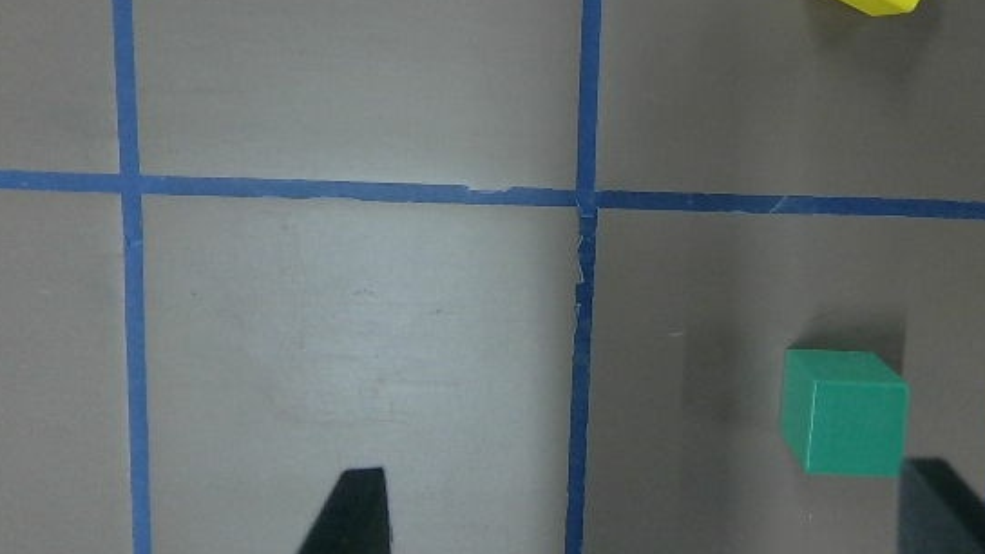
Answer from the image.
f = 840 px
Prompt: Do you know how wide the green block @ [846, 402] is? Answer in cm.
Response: 6.3 centimetres

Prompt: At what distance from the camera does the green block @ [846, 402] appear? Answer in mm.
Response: 418 millimetres

